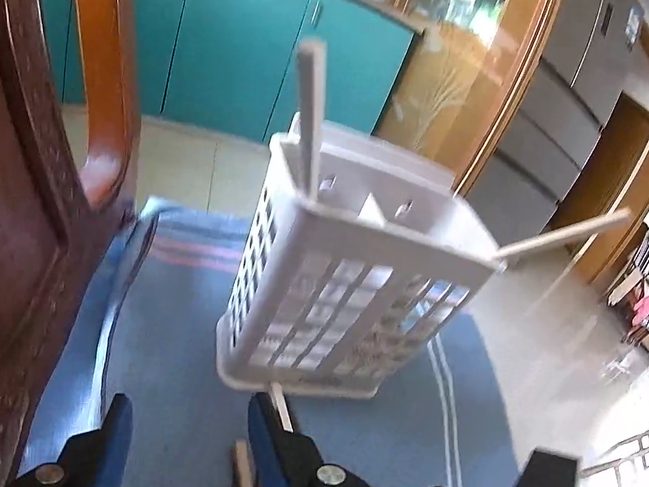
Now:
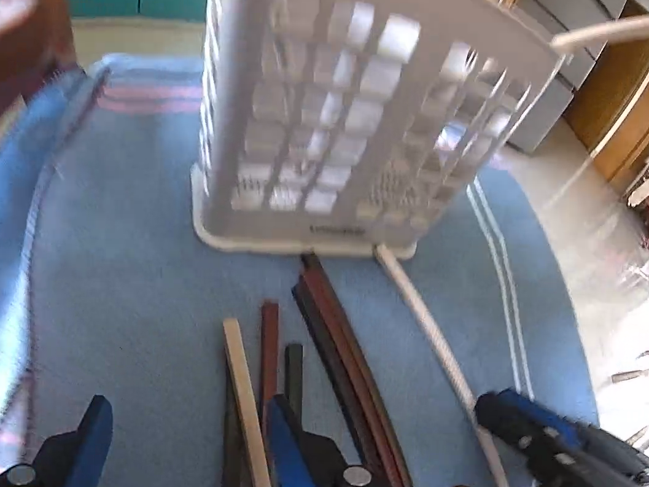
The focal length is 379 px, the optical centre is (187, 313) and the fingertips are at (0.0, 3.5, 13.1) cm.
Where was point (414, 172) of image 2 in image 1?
[378, 346]
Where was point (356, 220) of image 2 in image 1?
[333, 374]
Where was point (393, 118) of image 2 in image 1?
[366, 319]
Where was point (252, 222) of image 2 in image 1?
[260, 372]
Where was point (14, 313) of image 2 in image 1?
[84, 419]
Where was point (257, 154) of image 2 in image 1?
[273, 335]
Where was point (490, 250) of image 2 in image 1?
[439, 388]
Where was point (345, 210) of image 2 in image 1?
[326, 369]
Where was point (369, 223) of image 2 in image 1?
[343, 376]
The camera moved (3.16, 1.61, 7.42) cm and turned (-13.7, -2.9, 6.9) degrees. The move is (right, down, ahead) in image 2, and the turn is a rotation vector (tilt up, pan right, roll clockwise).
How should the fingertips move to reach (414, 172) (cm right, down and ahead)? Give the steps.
In image 1: (378, 346)
Lens distortion: too large to triangulate
Estimated depth ~ 13.6 cm
Right of the camera ~ 10.0 cm
Down from the camera ~ -6.2 cm
From the fingertips = (right, down, depth) - fingertips = (10.0, -6.2, 13.6) - (0.0, 3.5, 13.1) = (10.0, -9.7, 0.5) cm
Would closing now pinch that exact spot? no
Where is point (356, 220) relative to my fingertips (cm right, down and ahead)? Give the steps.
In image 1: (333, 374)
Lens distortion: too large to triangulate
Estimated depth ~ 16.9 cm
Right of the camera ~ 8.3 cm
Down from the camera ~ -4.6 cm
From the fingertips = (right, down, depth) - fingertips = (8.3, -4.6, 16.9) - (0.0, 3.5, 13.1) = (8.3, -8.1, 3.8) cm
Would closing now pinch that exact spot? no
